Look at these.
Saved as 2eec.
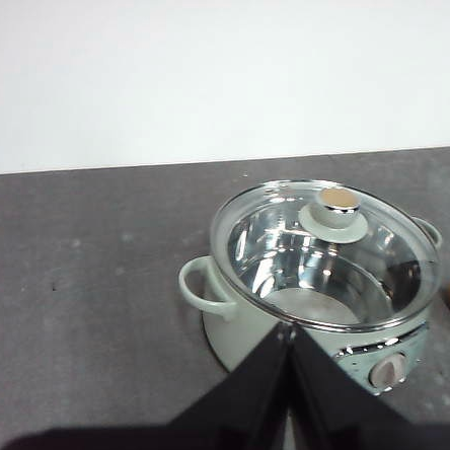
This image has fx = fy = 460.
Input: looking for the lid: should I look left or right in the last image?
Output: Right
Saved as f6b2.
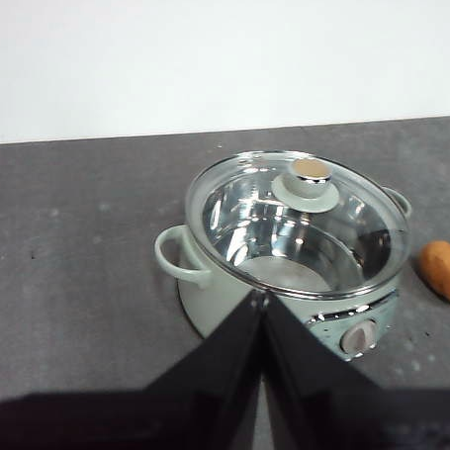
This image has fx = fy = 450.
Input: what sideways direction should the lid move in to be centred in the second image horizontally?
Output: Left
